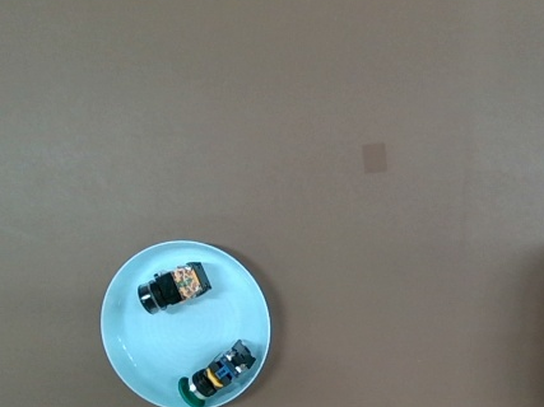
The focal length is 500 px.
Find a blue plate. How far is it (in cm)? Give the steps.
Position in the image: (156, 349)
Edge pixels: (101, 326), (269, 326)
Span in the image = 269 - 101 = 168 px
Physical span: about 18.5 cm
Distance = focal length * physical span / span in the image = 500 * 18.5 / 168 = 55.1 cm
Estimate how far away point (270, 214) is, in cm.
52.6
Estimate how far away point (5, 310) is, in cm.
55.4
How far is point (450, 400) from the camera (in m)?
0.531
